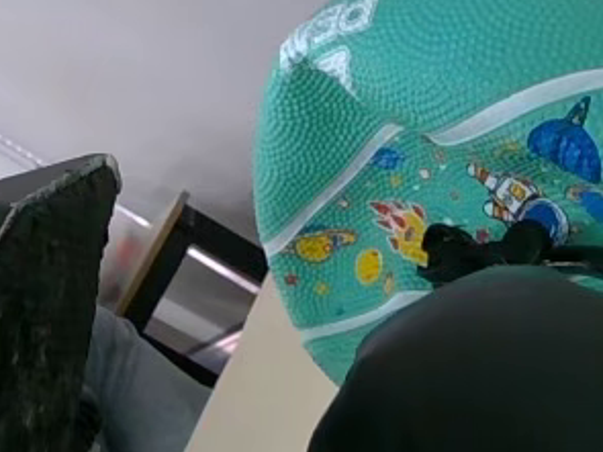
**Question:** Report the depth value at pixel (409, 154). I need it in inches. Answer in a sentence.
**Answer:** From where the picture was taken, pixel (409, 154) is about 9.9 in away.

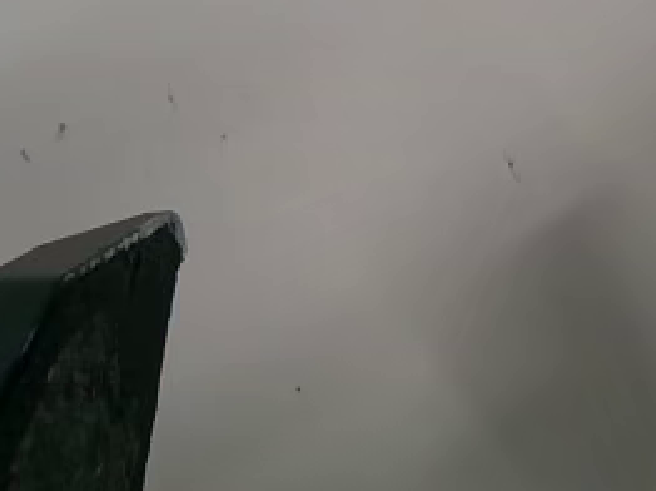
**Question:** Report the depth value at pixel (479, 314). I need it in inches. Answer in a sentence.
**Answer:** From where the picture was taken, pixel (479, 314) is about 5.2 in away.

